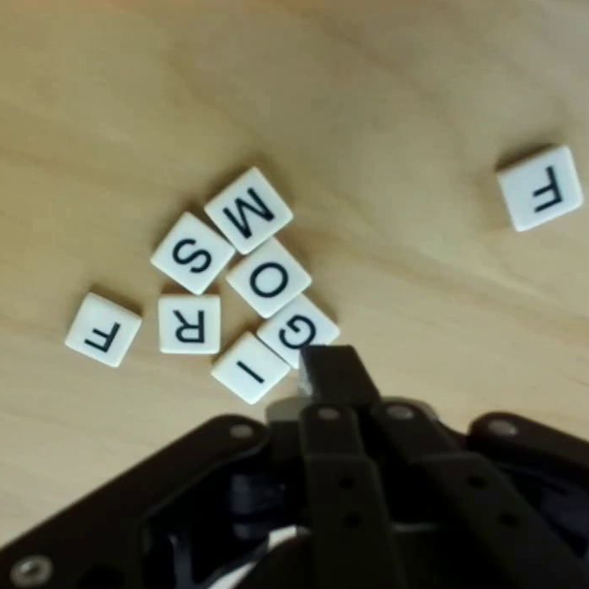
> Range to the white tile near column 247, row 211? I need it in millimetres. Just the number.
173
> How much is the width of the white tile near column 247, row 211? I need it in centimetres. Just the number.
1.9
